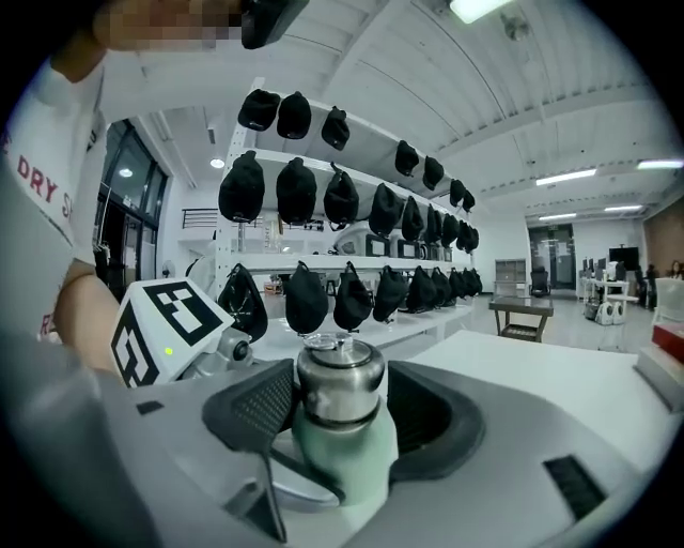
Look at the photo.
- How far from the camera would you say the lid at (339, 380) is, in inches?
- Around 3.4 in.
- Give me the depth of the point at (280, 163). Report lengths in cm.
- Around 52.6 cm.
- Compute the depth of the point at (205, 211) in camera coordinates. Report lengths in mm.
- Around 4498 mm.
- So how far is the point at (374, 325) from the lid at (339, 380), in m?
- Around 0.844 m.
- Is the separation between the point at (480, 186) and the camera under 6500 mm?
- Yes.
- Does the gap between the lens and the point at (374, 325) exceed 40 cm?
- Yes.
